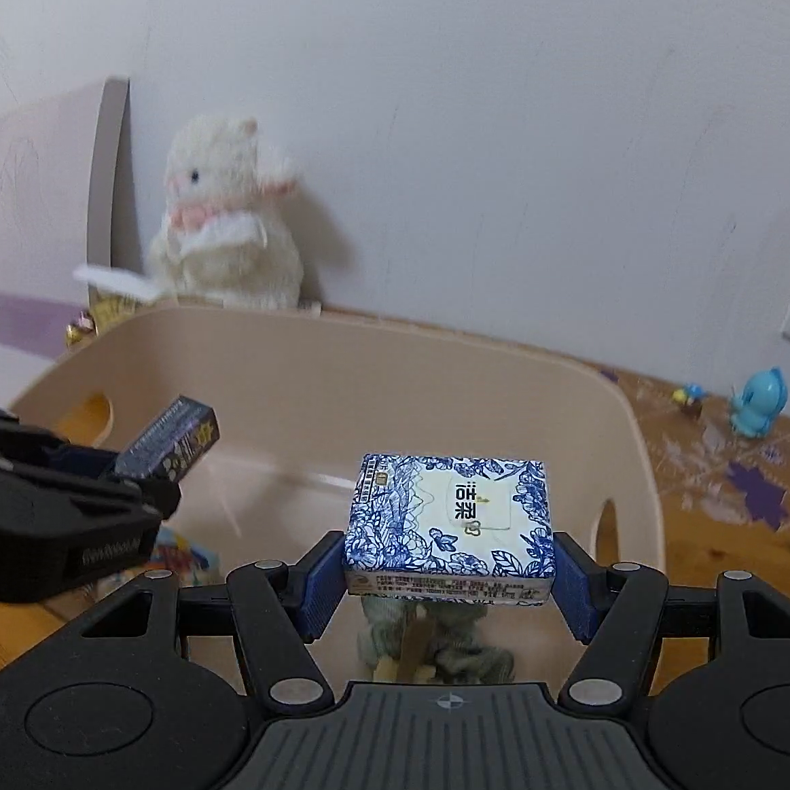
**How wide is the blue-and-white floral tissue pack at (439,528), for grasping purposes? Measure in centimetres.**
Around 5.4 cm, I'd say.

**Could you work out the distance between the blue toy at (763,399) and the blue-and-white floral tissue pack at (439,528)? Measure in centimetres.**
Around 41.2 cm.

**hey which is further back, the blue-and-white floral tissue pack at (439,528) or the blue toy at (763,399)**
The blue toy is the more distant one.

